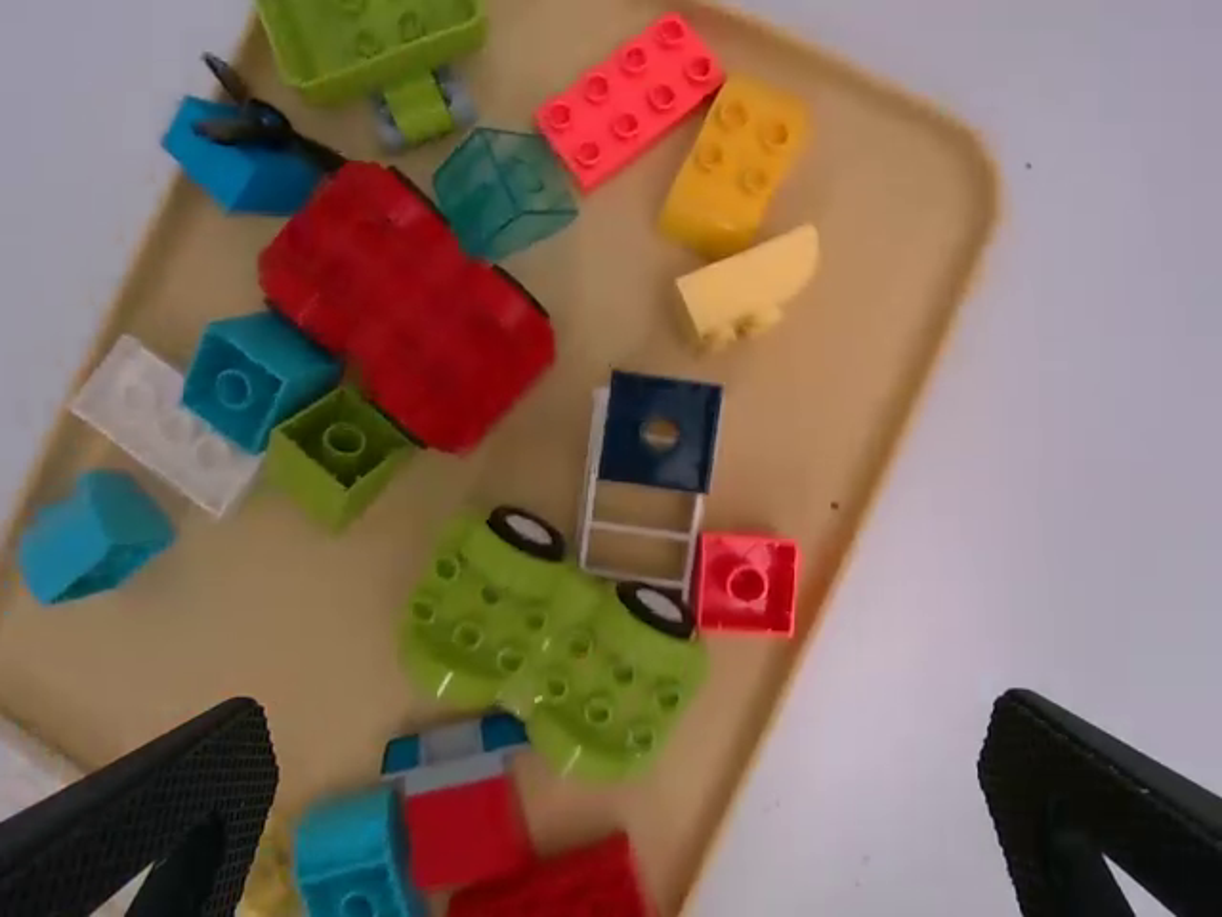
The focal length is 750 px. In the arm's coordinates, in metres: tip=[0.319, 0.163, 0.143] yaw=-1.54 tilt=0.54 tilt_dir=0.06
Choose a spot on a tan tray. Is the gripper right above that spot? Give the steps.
Tan tray: pixel (932, 304)
Going straight down, the gripper lands at: (636, 616)
Offset right in the image ≈ 0.105 m
Offset up in the image ≈ 0.107 m
Image right, in the arm's axes = (cos(yaw), sin(yaw)) = (cos(-1.54), sin(-1.54)) = (0.031, -1.000)
Image up, in the arm's axes = (-sin(yaw), cos(yaw)) = (1.000, 0.031)
Move = offset right × image right + offset up × image up = 0.105 × (0.031, -1.000) + 0.107 × (1.000, 0.031) = (0.110, -0.102) m
Goal = tip + move = (0.319, 0.163) + (0.110, -0.102) = (0.429, 0.061) m
Distance to move = √(0.110² + (-0.102)²) = 0.150 m
Lined up (within 0.02 m)? 0.150 ≥ 0.02, so no
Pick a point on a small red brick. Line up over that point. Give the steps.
Small red brick: pixel (749, 585)
Going straight down, the gripper lands at: (636, 616)
Offset right in the image ≈ 0.036 m
Offset up in the image ≈ 0.009 m
Image right, in the arm's axes = (cos(yaw), sin(yaw)) = (cos(-1.54), sin(-1.54)) = (0.031, -1.000)
Image up, in the arm's axes = (-sin(yaw), cos(yaw)) = (1.000, 0.031)
Move = offset right × image right + offset up × image up = 0.036 × (0.031, -1.000) + 0.009 × (1.000, 0.031) = (0.010, -0.036) m
Goal = tip + move = (0.319, 0.163) + (0.010, -0.036) = (0.329, 0.127) m
Distance to move = √(0.010² + (-0.036)²) = 0.037 m
Already lined up (within 0.02 m)? 0.037 ≥ 0.02, so no
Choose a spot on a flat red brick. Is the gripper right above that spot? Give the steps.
Flat red brick: pixel (631, 102)
Going straight down, the gripper lands at: (636, 616)
Offset right in the image ≈ -0.002 m
Offset up in the image ≈ 0.173 m
Image right, in the arm's axes = (cos(yaw), sin(yaw)) = (cos(-1.54), sin(-1.54)) = (0.031, -1.000)
Image up, in the arm's axes = (-sin(yaw), cos(yaw)) = (1.000, 0.031)
Move = offset right × image right + offset up × image up = -0.002 × (0.031, -1.000) + 0.173 × (1.000, 0.031) = (0.173, 0.007) m
Goal = tip + move = (0.319, 0.163) + (0.173, 0.007) = (0.492, 0.170) m
Distance to move = √(0.173² + 0.007²) = 0.173 m
Lined up (within 0.02 m)? 0.173 ≥ 0.02, so no
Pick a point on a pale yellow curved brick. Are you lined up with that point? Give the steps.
Pale yellow curved brick: pixel (749, 285)
Going straight down, the gripper lands at: (636, 616)
Offset right in the image ≈ 0.036 m
Offset up in the image ≈ 0.105 m
Image right, in the arm's axes = (cos(yaw), sin(yaw)) = (cos(-1.54), sin(-1.54)) = (0.031, -1.000)
Image up, in the arm's axes = (-sin(yaw), cos(yaw)) = (1.000, 0.031)
Move = offset right × image right + offset up × image up = 0.036 × (0.031, -1.000) + 0.105 × (1.000, 0.031) = (0.106, -0.033) m
Goal = tip + move = (0.319, 0.163) + (0.106, -0.033) = (0.425, 0.130) m
Distance to move = √(0.106² + (-0.033)²) = 0.111 m
Lined up (within 0.02 m)? 0.111 ≥ 0.02, so no
